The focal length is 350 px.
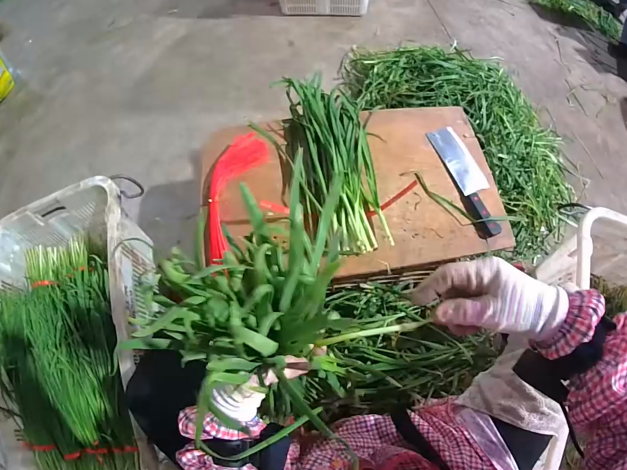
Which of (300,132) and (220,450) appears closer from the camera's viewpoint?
(220,450)

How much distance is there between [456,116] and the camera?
73.9 cm

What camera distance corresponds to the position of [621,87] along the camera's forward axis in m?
1.20

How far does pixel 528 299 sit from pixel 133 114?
4.339 ft

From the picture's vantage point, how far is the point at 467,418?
0.44m

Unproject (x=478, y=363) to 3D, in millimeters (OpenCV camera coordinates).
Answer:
(322, 263, 608)

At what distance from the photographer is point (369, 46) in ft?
4.15

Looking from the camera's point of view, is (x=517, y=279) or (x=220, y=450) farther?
(x=220, y=450)

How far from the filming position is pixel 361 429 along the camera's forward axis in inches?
20.64

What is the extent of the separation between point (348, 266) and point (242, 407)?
1.158 ft

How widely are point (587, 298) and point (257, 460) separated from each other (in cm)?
37.9

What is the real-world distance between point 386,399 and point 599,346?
0.47 m

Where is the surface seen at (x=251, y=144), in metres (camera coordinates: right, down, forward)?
(-0.130, -0.185, 0.698)

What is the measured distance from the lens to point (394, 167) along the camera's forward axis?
2.263ft

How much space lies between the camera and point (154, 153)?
108.7 centimetres

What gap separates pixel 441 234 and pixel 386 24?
3.937 ft

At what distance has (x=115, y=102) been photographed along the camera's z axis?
1084mm

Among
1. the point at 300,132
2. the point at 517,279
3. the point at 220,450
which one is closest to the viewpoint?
the point at 517,279

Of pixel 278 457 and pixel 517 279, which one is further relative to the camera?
pixel 278 457

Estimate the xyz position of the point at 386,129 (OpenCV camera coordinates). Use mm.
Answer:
(156, -230, 727)

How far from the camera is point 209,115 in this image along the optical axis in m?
1.16

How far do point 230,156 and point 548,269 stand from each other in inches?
30.72

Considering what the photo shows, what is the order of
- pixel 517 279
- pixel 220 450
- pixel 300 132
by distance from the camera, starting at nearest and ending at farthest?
pixel 517 279
pixel 220 450
pixel 300 132
